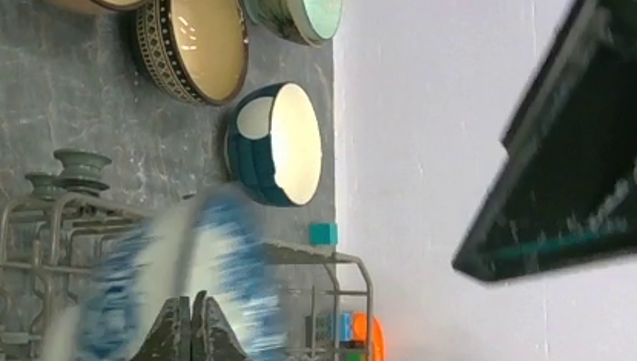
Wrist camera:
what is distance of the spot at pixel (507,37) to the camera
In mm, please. Roughly 847 mm from the viewpoint.
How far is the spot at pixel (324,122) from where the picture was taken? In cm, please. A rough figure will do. Looks like 85 cm.
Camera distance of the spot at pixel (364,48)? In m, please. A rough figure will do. The camera is 0.91 m from the spot at pixel (364,48).
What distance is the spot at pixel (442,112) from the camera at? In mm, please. Maybe 862 mm.
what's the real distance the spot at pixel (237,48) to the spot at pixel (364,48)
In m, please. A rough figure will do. Looks like 0.40 m.
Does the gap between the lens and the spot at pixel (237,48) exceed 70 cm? no
